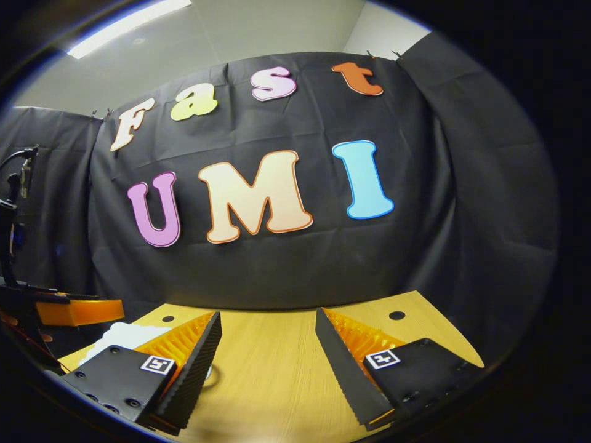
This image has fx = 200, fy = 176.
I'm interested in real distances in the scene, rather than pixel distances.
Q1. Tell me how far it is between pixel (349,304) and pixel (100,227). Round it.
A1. Roughly 121 centimeters.

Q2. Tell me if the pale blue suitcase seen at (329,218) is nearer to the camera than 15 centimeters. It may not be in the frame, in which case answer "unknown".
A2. unknown

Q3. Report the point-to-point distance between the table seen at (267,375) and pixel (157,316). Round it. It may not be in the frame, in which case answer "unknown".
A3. Around 57 centimeters, point to point.

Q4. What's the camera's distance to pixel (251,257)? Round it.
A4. Estimated at 63 centimeters.

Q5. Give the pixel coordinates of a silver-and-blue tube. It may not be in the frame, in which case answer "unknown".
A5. unknown

